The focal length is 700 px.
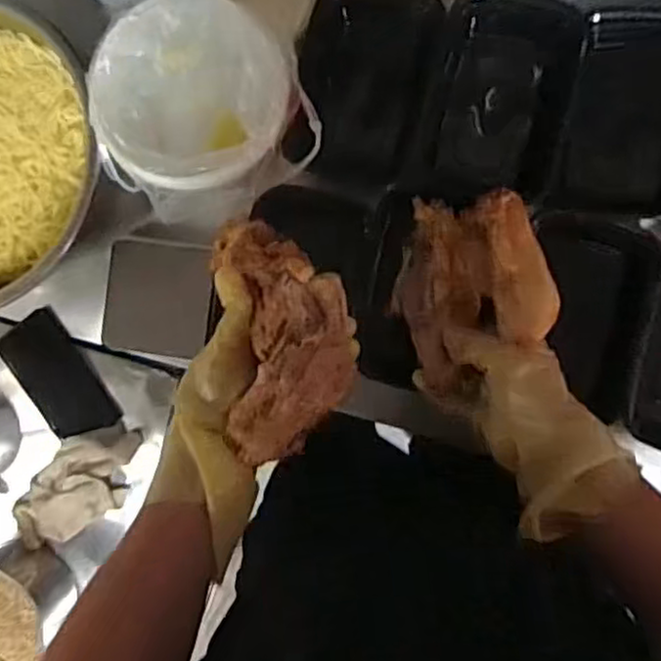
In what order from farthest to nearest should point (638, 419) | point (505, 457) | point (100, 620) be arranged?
point (638, 419) → point (505, 457) → point (100, 620)

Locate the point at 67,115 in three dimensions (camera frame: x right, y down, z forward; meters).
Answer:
(-0.302, -0.246, 0.763)

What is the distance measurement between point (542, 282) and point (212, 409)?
297mm

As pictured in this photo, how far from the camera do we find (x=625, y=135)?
0.736 meters

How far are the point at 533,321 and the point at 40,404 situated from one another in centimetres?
58.6

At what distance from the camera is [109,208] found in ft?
2.955

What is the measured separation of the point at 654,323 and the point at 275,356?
418 millimetres

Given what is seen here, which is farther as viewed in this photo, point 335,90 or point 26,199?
point 335,90

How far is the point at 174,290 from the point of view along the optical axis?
2.678 ft

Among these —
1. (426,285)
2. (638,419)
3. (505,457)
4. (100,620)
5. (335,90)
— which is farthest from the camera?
(335,90)

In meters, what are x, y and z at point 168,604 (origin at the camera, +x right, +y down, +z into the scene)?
(-0.125, 0.208, 0.553)

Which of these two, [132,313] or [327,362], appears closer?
[327,362]

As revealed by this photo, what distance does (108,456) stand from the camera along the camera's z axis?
33.10 inches

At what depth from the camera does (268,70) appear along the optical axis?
635 mm

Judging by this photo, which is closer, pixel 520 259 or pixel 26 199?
pixel 520 259

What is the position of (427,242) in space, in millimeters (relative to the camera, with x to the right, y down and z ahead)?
(93, -87, 678)

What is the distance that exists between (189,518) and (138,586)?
2.36 inches

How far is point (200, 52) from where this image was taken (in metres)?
0.663

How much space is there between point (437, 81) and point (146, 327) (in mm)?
442

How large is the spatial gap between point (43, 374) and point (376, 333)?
416 millimetres

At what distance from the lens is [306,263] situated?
1.848ft

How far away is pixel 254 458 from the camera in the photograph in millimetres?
555

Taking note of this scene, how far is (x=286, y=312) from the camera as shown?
553 mm
